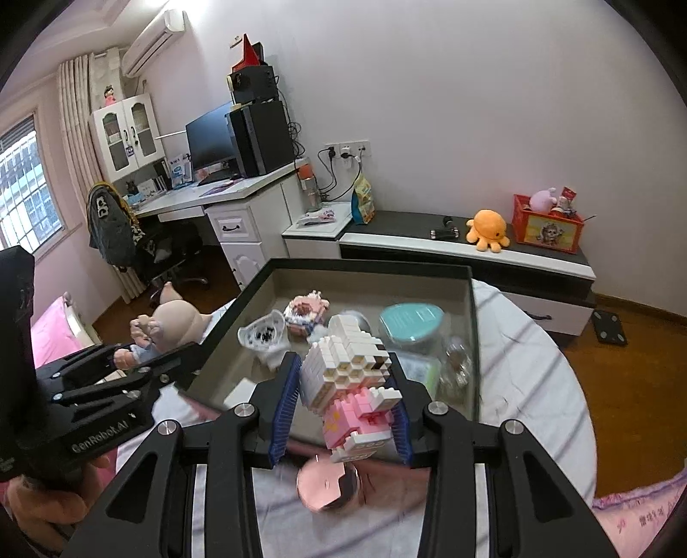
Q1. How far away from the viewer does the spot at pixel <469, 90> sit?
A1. Estimated at 31.4 inches.

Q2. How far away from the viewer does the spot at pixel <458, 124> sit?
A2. Estimated at 36.5 inches.

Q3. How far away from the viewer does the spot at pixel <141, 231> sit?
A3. Estimated at 53.8 inches.

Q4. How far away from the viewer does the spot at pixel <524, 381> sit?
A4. Estimated at 8.5 inches.

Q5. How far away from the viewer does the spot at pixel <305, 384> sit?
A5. Estimated at 4.1 inches.

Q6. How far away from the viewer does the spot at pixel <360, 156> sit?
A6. Estimated at 48.5 inches.

